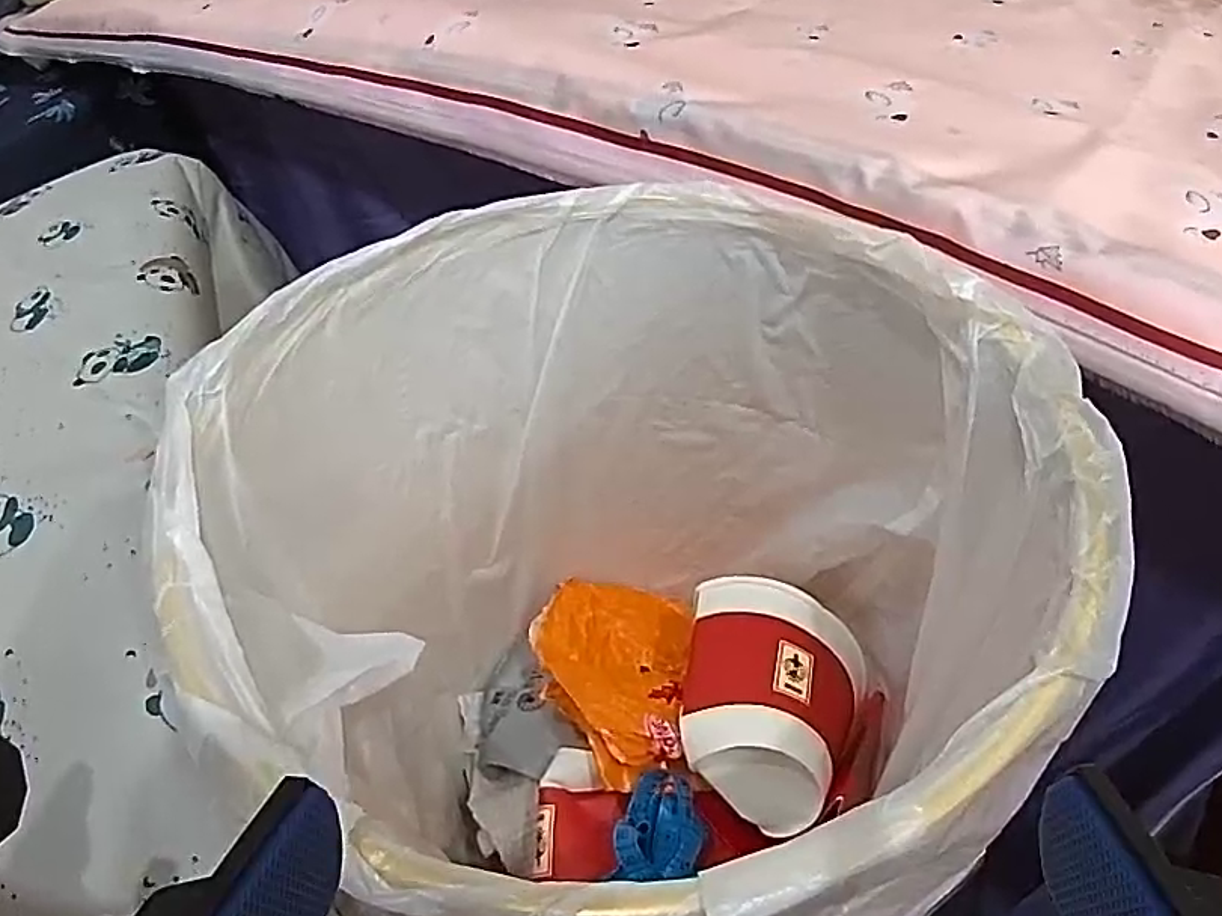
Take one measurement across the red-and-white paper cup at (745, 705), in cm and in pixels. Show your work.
Real span ~ 6.5 cm
Endpoints: (682, 697), (856, 719)
Apparent span = sqrt((856 - 682)**2 + (719 - 697)**2) = 175 px
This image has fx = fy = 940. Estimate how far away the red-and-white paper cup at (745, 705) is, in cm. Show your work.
Distance from the camera = focal length * real span / apparent span = 940 * 6.5 / 175 = 34.9 cm
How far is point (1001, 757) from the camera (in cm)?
16.7
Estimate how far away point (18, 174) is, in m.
0.609
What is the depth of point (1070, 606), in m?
0.192
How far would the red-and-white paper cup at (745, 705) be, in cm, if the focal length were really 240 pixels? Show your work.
Distance from the camera = focal length * real span / apparent span = 240 * 6.5 / 175 = 8.9 cm
